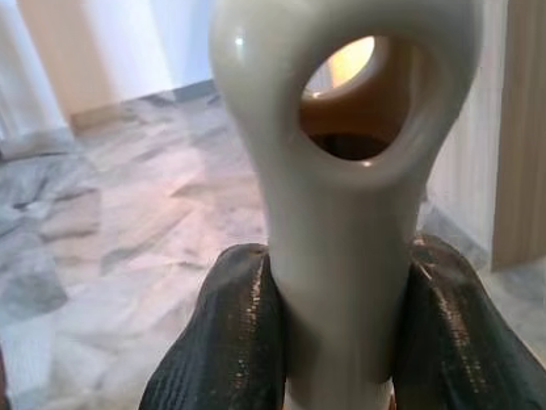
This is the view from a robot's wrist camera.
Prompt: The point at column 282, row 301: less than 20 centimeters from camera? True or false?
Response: True

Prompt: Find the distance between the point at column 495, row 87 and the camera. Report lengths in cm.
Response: Roughly 104.4 centimeters

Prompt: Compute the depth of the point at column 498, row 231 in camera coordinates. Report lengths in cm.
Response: Roughly 119.0 centimeters

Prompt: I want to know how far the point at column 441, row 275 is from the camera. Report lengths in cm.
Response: Roughly 7.5 centimeters

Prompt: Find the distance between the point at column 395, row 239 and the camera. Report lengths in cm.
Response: Roughly 7.0 centimeters

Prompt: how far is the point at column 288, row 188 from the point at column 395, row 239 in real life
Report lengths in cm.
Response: Roughly 1.6 centimeters

